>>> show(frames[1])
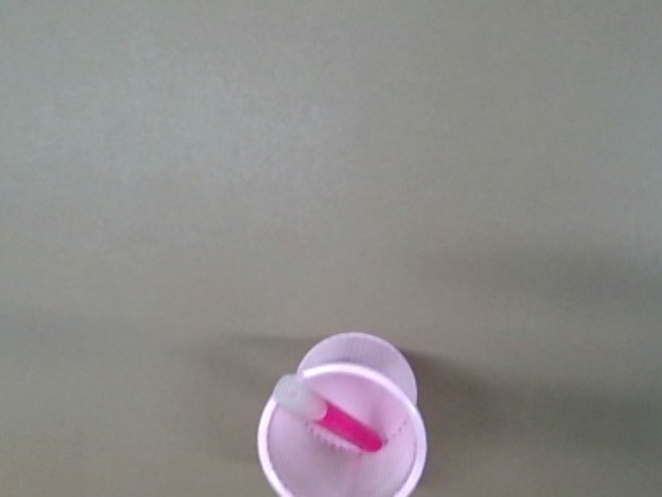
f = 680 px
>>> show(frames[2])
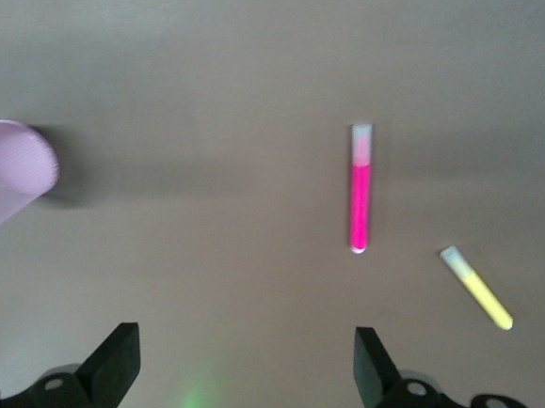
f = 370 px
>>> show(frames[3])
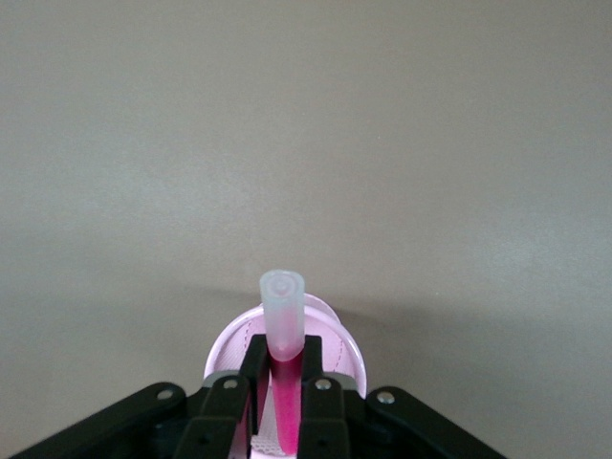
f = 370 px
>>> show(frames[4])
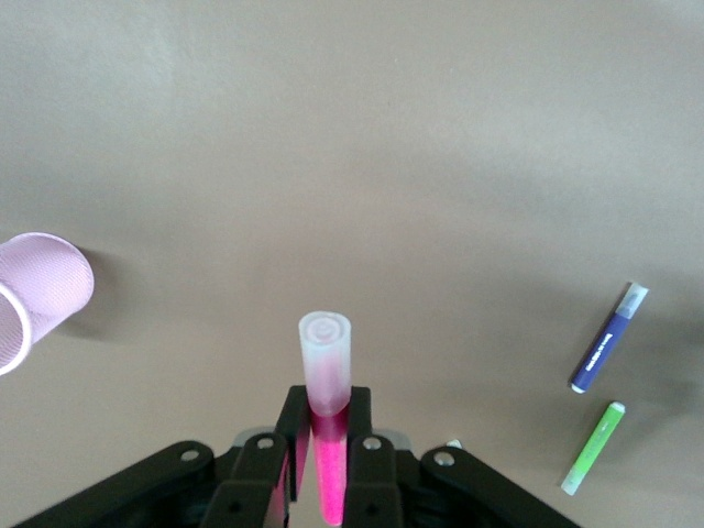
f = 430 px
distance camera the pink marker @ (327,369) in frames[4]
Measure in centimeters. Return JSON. {"answer_cm": 13.3}
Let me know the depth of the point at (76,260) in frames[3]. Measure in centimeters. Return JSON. {"answer_cm": 30.5}
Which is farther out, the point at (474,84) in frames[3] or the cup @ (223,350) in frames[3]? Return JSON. {"answer": "point at (474,84) in frames[3]"}
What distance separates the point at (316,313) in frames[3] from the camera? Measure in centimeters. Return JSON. {"answer_cm": 19.9}
